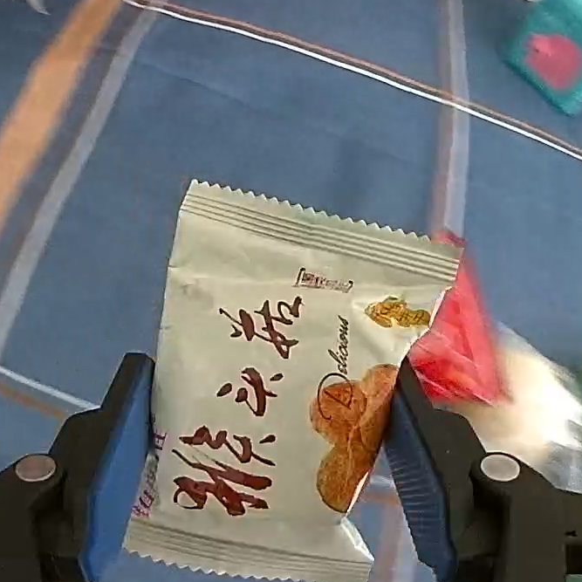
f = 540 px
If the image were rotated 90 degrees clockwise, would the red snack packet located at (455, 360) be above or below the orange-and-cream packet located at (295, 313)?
below

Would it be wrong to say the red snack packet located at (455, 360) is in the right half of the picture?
no

